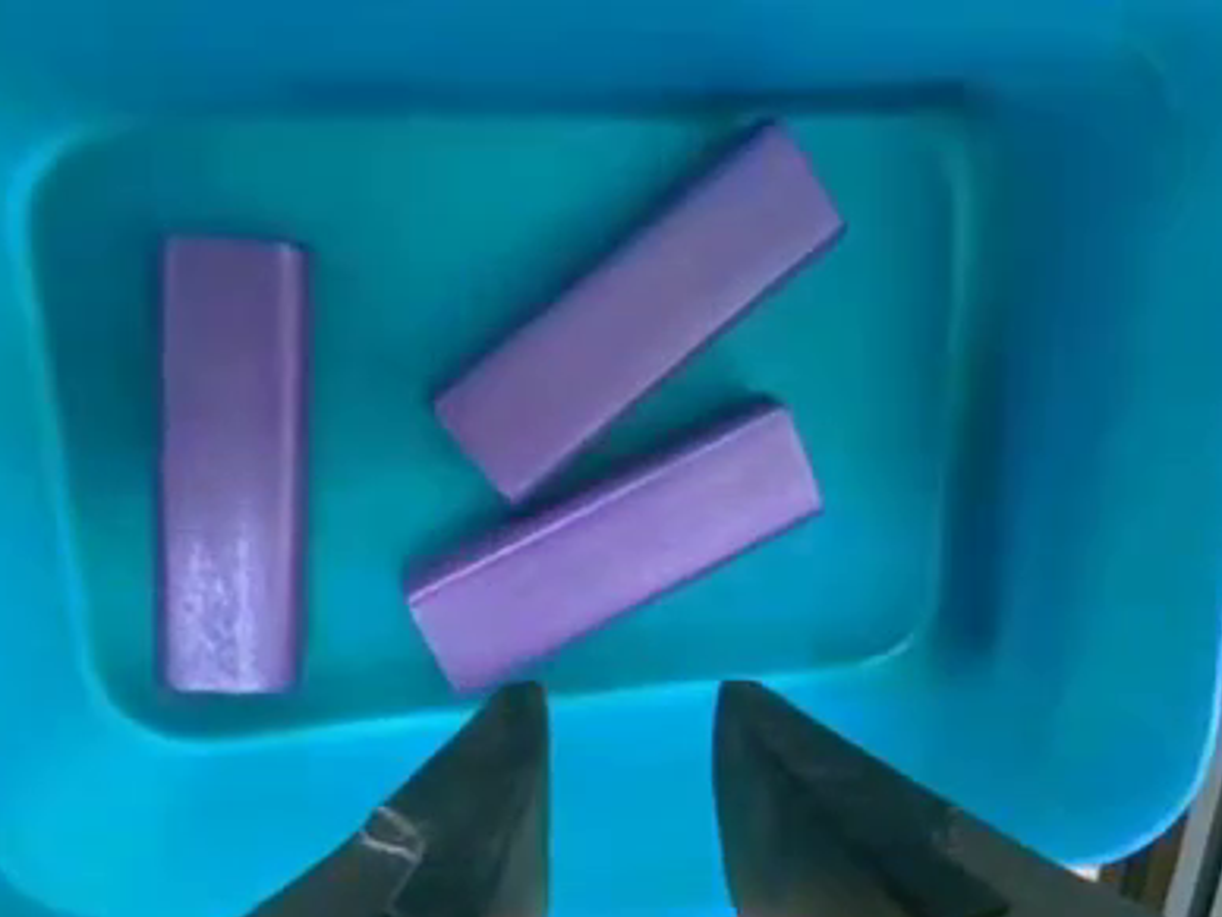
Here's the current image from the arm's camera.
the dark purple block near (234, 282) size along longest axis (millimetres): 75
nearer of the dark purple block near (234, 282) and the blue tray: dark purple block
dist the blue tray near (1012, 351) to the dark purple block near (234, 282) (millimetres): 143
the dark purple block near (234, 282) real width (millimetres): 22
